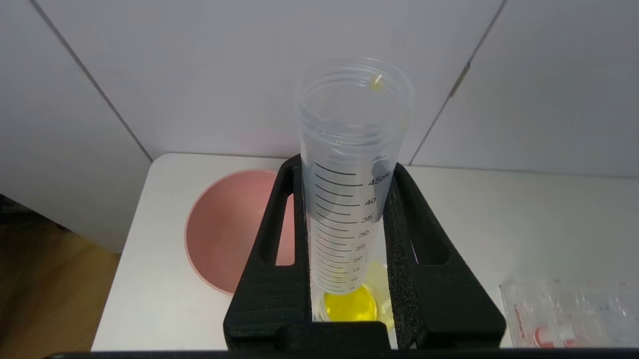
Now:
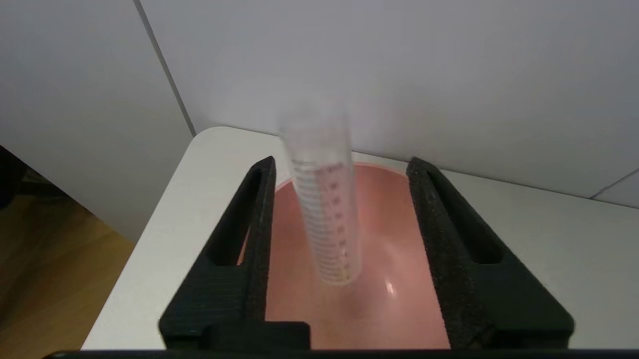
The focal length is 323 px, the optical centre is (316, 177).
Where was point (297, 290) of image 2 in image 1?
[229, 248]
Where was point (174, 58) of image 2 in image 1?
[131, 120]
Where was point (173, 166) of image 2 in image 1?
[139, 183]
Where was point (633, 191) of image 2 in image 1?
[427, 159]
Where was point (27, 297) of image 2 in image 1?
[21, 315]
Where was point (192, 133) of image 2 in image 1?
[150, 160]
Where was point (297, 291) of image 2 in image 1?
[229, 248]
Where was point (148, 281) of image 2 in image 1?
[139, 259]
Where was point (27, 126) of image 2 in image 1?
[18, 170]
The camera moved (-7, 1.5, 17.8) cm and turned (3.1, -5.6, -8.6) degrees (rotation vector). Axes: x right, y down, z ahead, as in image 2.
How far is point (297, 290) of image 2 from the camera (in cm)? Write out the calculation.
Match in image 1: (229, 248)
Lens distortion: small
With the camera's turn undone = (229, 248) rotated by (-3.1, 5.6, 8.6) degrees = (250, 253)
Parallax in x = 250 - 297 = -47 px
Pixels from centre = 250 - 316 = -66 px
Depth = (focal length · move right - pixels from centre · move ahead) / parallax = (323 · (-7) - (-66) · 17.8) / (-47) = (-2261 - (-1174.8)) / (-47) = -1086.2 / (-47) = 23.1 cm
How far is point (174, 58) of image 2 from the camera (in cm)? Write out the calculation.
Match in image 1: (131, 120)
Lens distortion: small
With the camera's turn undone = (131, 120) rotated by (-3.1, 5.6, 8.6) degrees = (181, 117)
Parallax in y = 117 - 58 = 59 px
Pixels from centre = 117 - 177 = -60 px
Depth = (focal length · move down - pixels from centre · move ahead) / parallax = (323 · 1.5 - (-60) · 17.8) / 59 = (484.5 - (-1068)) / 59 = 1552.5 / 59 = 26.3 cm
